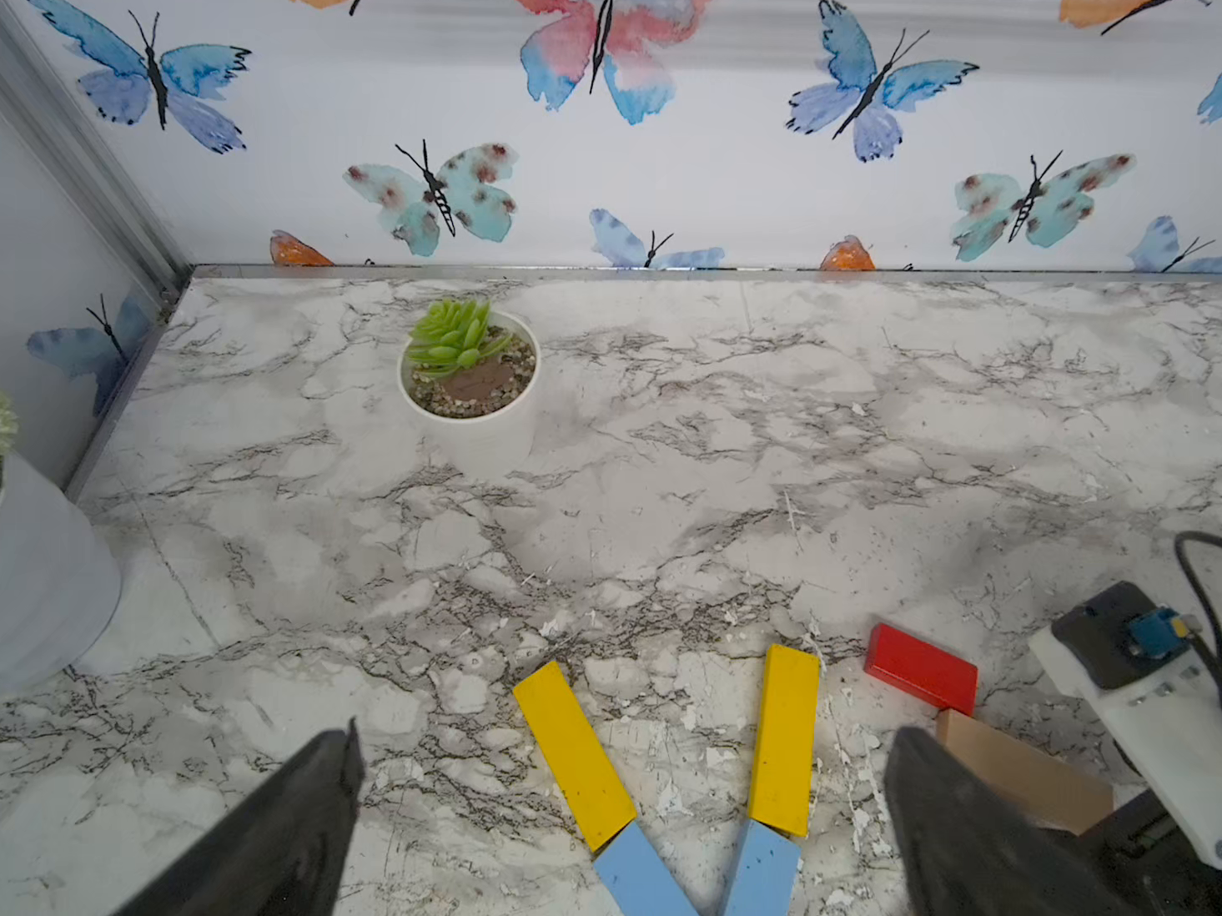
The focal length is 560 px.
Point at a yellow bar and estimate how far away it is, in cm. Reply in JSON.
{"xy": [588, 779], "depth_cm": 30.9}
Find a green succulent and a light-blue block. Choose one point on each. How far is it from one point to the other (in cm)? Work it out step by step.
Green succulent: at (449, 334), depth: about 34.1 cm
Light-blue block: at (638, 879), depth: about 28.7 cm
Gap across the image: about 29.3 cm
Depth gap = 34.1 - 28.7 = 5.4 cm
Straight-line distance = sqrt(gap across the image^2 + depth gap^2) = sqrt(29.3^2 + 5.4^2) = 29.8 cm
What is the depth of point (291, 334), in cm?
48.3
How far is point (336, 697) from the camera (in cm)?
34.0
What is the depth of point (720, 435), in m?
0.446
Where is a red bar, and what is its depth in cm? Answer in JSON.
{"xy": [905, 661], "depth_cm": 34.6}
